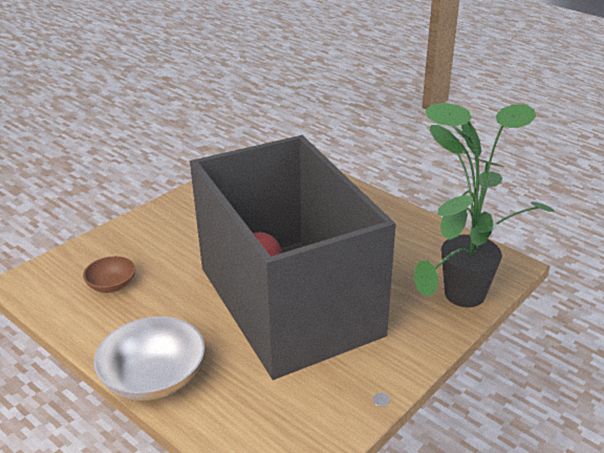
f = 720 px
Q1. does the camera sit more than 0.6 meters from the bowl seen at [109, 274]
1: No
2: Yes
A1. 2

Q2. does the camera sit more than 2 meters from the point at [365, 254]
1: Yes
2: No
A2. 2

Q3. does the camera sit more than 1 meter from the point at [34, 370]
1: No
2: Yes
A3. 2

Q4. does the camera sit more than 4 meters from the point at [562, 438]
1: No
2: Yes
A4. 1

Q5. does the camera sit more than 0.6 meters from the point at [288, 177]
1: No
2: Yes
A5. 2

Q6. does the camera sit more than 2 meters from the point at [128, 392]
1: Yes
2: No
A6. 2

